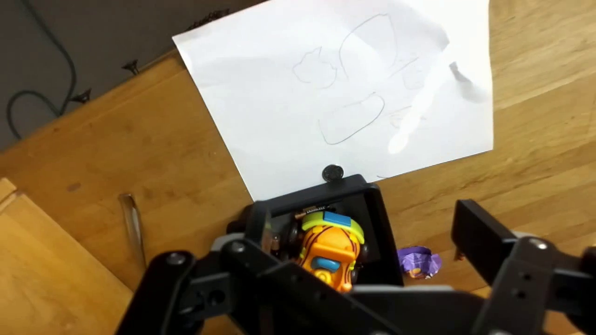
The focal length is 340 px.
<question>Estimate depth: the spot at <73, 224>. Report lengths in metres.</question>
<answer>0.433</answer>
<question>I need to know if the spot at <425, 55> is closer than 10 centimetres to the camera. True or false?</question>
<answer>false</answer>
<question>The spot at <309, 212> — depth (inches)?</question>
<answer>15.5</answer>
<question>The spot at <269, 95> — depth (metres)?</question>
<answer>0.347</answer>
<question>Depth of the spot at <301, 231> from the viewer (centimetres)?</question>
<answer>39.7</answer>
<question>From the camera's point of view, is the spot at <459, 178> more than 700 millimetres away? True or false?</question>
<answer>false</answer>
